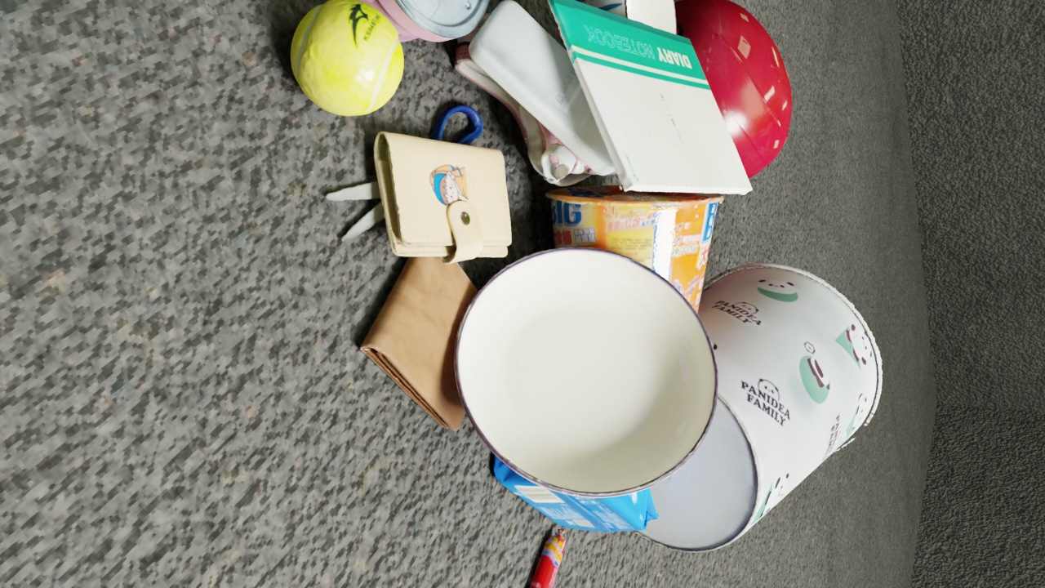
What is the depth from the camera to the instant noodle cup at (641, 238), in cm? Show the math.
Edges: (546, 196), (722, 197)
Real span across the view ≈ 15.4 cm
Apparent span = √((722 - 546)² + (197 - 196)²) = 176 px
Focal length ≈ 750 px
Depth = focal length × real span / apparent span = 750 × 15.4 / 176 = 65.6 cm
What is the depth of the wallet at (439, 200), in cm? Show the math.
Edges: (379, 197), (508, 197)
Real span across the view ≈ 9.0 cm
Apparent span = 508 - 379 = 129 px
Depth = focal length × real span / apparent span = 750 × 9.0 / 129 = 52.3 cm
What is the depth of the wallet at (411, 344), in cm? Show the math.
Edges: (442, 259), (443, 426)
Real span across the view ≈ 12.0 cm
Apparent span = √((443 - 442)² + (426 - 259)²) = 167 px
Depth = focal length × real span / apparent span = 750 × 12.0 / 167 = 53.9 cm
